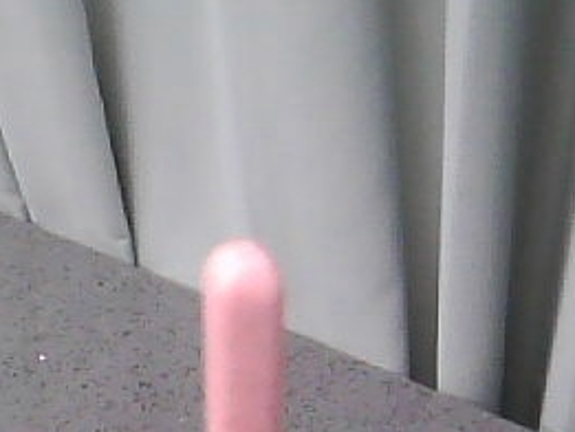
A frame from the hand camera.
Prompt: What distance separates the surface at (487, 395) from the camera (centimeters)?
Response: 60 centimeters

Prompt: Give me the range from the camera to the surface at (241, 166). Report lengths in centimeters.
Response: 59 centimeters

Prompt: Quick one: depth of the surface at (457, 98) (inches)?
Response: 20 inches

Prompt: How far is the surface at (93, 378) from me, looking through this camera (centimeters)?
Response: 60 centimeters

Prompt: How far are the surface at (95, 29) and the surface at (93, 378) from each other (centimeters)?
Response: 20 centimeters

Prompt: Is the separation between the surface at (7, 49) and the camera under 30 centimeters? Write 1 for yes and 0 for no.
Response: 0

